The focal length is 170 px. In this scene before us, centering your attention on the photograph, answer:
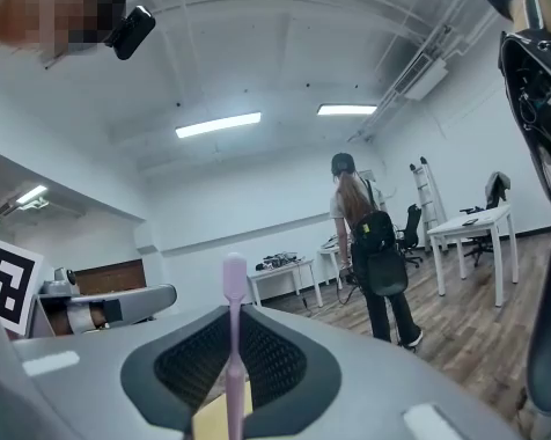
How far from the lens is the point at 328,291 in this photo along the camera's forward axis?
3053 mm

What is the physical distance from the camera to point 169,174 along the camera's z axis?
10.403ft

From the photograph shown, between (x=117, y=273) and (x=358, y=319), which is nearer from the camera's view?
(x=358, y=319)

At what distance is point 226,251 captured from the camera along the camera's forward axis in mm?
3217

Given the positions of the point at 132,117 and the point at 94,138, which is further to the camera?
the point at 132,117

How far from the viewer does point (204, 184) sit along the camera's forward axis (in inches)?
129.58

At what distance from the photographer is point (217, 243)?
3.206 metres

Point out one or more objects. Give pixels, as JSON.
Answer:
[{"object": "toothbrush", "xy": [234, 350]}]

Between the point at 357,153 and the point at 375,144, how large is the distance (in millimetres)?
640

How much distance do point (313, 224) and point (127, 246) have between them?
3.902m

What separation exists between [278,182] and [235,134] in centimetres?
127.0

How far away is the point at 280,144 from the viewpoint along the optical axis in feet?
11.789

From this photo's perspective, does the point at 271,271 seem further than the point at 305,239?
No

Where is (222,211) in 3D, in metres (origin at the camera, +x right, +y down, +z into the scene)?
(-1.016, -0.174, 3.288)

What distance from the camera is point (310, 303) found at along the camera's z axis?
2.658 metres

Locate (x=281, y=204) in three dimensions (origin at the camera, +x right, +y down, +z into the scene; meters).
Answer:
(0.133, -0.315, 3.552)

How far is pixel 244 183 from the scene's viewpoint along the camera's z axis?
3.468 meters

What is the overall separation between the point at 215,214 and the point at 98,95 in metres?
2.731
